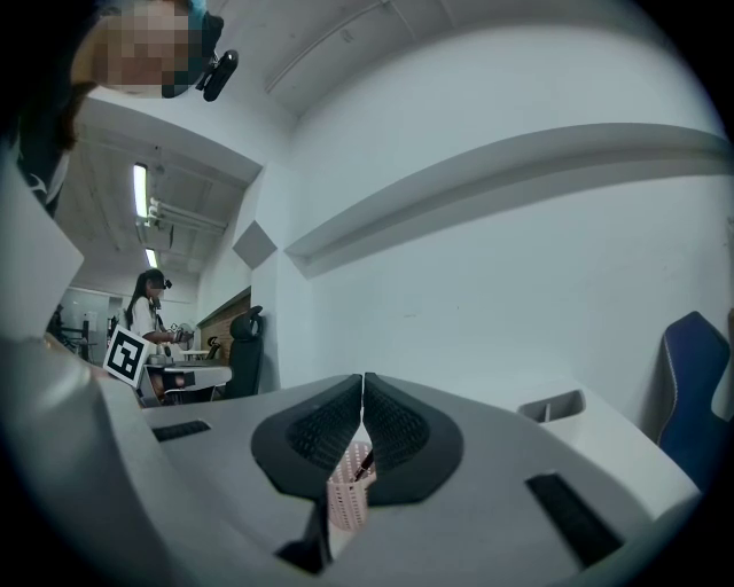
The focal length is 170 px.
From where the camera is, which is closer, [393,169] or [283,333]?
[393,169]

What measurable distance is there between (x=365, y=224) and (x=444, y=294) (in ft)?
1.56

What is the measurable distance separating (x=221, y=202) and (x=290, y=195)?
8.021 feet

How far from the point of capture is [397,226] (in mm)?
703

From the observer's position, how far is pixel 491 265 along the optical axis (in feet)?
1.60

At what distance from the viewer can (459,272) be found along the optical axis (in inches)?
21.54

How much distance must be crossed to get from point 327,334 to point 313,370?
0.25 metres

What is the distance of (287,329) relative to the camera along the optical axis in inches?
33.14

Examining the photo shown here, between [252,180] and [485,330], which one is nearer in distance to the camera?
[485,330]

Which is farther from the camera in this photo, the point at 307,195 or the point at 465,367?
the point at 307,195

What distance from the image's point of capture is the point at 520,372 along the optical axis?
0.40 m

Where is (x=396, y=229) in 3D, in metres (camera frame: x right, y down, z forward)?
(0.125, -0.262, 0.705)

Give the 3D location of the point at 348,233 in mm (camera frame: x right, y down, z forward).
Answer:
(-95, -294, 846)

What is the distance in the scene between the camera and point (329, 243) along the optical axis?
0.92 metres

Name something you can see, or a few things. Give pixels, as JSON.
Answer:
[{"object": "distant desk", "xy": [209, 376]}, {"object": "marker", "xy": [362, 466]}, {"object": "pen holder", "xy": [345, 495]}]

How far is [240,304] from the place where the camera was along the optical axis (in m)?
1.76

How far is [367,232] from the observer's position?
2.599 feet

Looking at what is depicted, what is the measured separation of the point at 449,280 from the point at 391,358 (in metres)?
0.37
